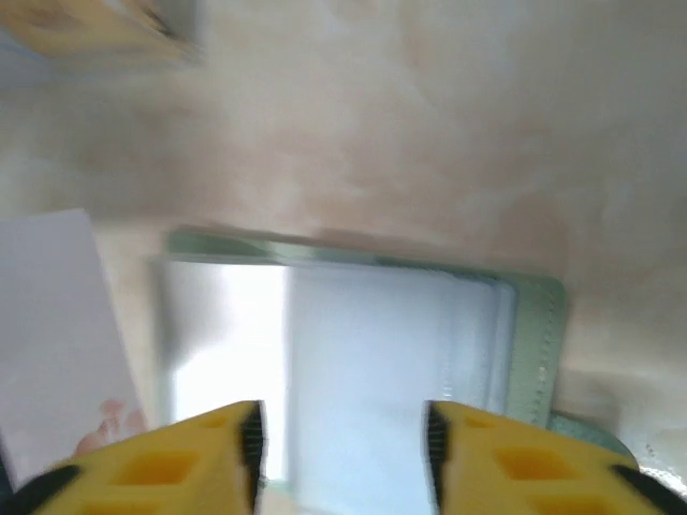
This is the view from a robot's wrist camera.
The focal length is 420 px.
Need the closer of pixel (355, 115) and pixel (231, 262) to the camera.
Answer:
Pixel (355, 115)
Need the closer of pixel (246, 155) and pixel (639, 300) to the camera.
Answer:
Pixel (639, 300)
Need the closer of pixel (154, 479) and pixel (49, 457) to the camera.
Answer:
Pixel (154, 479)
How far is pixel (49, 457) to pixel (187, 123)? [centimetres] No need to be exact.
Answer:
~13 cm
Are the camera and pixel (187, 123) separated by more than 9.3 cm?
Answer:
Yep
